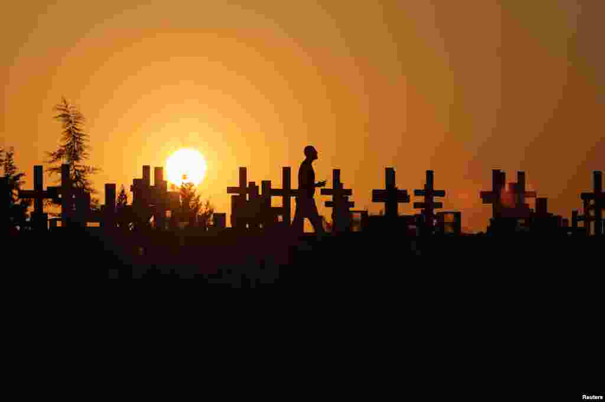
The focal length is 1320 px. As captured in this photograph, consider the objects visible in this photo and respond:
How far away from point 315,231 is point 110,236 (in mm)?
5160

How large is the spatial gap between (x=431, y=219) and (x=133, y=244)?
1056 cm

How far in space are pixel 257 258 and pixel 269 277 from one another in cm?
65

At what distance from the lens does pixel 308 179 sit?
106 feet

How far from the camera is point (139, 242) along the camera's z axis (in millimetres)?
31656

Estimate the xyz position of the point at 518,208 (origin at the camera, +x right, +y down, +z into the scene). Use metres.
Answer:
(6.24, 0.22, 38.16)

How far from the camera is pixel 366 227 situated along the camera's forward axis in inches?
1432

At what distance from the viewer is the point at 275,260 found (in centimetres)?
3166

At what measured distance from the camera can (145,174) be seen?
3491cm

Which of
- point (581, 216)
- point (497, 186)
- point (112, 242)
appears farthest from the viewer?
point (581, 216)

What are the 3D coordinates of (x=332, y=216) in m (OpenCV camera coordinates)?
(0.85, 0.43, 36.81)

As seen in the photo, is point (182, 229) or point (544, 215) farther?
point (544, 215)

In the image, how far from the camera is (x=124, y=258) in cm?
3144

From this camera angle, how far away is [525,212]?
1501 inches

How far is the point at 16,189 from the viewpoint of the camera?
42.5 metres

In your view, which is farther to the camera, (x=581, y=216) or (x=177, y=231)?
(x=581, y=216)

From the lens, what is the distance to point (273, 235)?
3322 centimetres

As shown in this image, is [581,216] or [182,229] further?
[581,216]

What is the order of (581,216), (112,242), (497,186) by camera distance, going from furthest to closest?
(581,216) > (497,186) > (112,242)

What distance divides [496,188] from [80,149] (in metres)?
19.1

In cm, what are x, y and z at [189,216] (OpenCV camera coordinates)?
(-308, 43, 3591)

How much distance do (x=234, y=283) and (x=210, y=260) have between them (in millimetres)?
1288

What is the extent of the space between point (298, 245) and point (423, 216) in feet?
25.0
